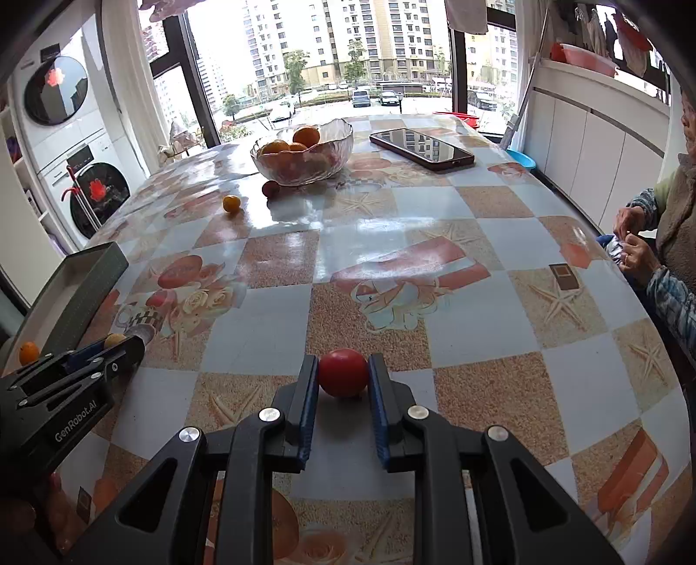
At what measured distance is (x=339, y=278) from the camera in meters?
0.172

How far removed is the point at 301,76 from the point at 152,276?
299.4 cm

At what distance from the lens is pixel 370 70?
6.755 feet

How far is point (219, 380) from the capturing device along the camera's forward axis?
134 millimetres

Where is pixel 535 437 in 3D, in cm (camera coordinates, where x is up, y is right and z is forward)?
(-6.5, 9.0, 8.8)

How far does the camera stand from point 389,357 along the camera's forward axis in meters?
0.131

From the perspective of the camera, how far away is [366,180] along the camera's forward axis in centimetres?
26.1

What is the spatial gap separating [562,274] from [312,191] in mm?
240

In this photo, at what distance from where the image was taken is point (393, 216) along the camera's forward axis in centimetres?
21.1

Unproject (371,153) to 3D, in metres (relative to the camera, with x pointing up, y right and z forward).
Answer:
(0.192, 0.040, 0.318)

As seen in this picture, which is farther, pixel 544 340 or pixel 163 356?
pixel 163 356

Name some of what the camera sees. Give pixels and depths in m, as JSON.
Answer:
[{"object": "red tomato", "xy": [343, 372], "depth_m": 0.102}]

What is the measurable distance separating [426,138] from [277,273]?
302 mm

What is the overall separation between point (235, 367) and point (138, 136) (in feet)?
6.904

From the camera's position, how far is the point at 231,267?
7.76 inches

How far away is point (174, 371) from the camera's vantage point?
14.0 cm

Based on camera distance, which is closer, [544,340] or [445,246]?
[544,340]

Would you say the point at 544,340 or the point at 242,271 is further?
the point at 242,271
